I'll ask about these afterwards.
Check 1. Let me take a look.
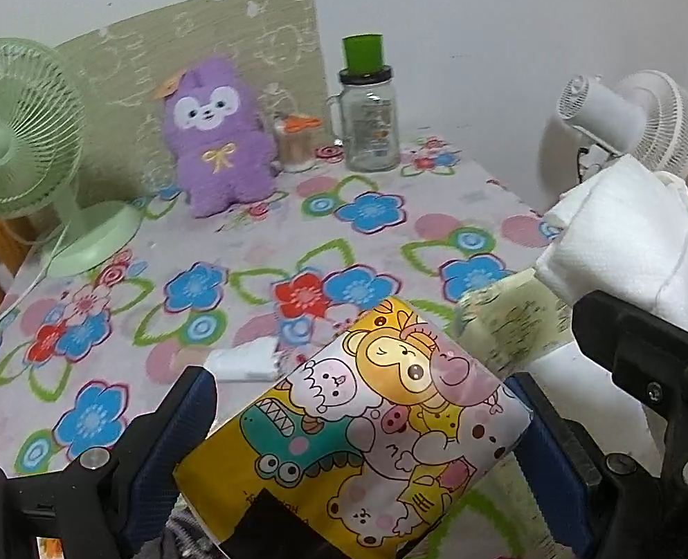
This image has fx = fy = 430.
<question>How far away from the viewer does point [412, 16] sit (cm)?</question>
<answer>About 59.2cm</answer>
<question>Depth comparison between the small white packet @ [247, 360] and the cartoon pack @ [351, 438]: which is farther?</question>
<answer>The small white packet</answer>
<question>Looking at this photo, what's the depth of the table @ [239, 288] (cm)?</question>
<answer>About 42.4cm</answer>
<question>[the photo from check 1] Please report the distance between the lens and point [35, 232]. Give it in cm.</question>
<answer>About 61.3cm</answer>
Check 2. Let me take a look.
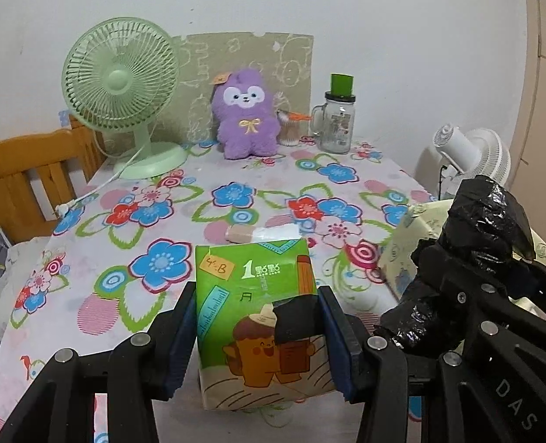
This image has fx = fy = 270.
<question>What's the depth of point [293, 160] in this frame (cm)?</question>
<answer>About 57.4cm</answer>
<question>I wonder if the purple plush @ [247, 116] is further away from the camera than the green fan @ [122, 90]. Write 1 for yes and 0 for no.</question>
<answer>1</answer>
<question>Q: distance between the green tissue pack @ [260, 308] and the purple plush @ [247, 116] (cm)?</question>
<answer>About 51.4cm</answer>
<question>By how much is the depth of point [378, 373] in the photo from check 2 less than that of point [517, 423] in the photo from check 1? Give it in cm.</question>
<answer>2.7cm</answer>
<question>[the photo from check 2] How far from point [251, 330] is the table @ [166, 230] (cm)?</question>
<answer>About 31.3cm</answer>
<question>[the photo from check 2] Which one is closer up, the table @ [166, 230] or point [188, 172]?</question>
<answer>The table @ [166, 230]</answer>
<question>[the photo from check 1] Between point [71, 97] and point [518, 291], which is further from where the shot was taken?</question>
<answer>Point [71, 97]</answer>
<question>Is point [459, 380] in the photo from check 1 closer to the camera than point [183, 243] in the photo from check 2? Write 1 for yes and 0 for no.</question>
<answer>1</answer>
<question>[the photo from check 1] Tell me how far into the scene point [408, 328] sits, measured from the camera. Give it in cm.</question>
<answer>About 10.7cm</answer>
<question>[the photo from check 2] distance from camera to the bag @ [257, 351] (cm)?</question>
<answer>About 9.0cm</answer>
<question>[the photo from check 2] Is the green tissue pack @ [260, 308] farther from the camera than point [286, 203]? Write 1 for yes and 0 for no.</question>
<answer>0</answer>
